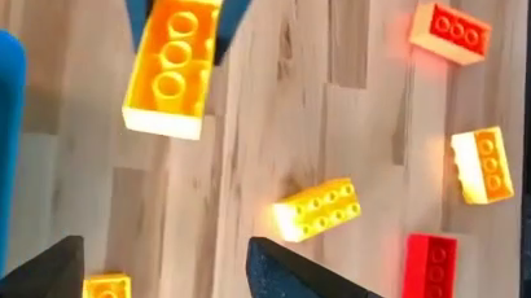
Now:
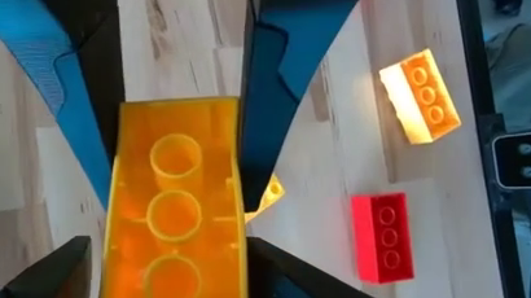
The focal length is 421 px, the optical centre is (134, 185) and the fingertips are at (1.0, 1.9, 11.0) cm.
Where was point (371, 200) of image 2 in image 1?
[428, 238]
